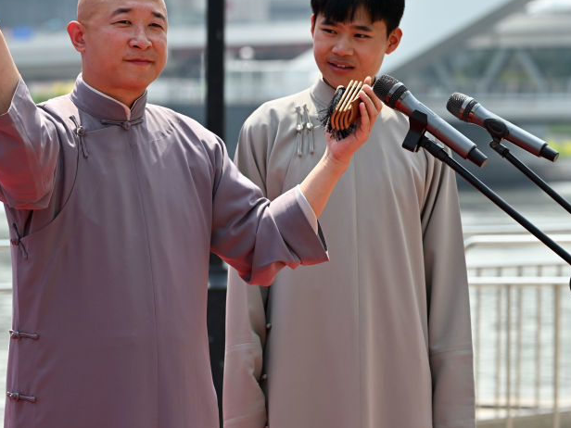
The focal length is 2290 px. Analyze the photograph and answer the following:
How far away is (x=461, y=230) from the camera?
489 cm

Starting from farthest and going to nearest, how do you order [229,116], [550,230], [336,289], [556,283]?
[229,116], [550,230], [556,283], [336,289]

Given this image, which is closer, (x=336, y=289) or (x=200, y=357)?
(x=200, y=357)

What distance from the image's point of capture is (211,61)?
25.6 feet

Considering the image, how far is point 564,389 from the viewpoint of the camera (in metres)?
14.6

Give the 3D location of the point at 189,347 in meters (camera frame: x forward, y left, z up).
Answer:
(3.73, 0.16, -0.22)

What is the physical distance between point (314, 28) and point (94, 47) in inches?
44.2

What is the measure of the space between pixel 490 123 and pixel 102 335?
3.10 feet

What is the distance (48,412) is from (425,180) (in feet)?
5.01

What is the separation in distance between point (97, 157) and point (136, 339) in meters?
0.31

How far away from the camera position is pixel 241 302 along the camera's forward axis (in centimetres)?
470

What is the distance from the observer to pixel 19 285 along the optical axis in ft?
11.9

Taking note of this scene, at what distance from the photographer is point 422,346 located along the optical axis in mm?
4750

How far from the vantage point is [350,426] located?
15.2ft

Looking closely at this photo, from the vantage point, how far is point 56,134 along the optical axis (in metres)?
3.55

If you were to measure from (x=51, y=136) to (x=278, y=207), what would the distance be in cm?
51

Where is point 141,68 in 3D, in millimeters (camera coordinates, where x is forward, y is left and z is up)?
(3737, 235, 238)

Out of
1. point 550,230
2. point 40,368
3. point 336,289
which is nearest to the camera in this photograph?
point 40,368

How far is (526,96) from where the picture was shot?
79539 mm

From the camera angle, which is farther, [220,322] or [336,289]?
[220,322]

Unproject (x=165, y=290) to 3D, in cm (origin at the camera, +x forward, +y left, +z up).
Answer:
(368, 19, -12)

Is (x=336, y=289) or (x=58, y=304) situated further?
(x=336, y=289)

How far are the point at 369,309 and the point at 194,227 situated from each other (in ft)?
3.08
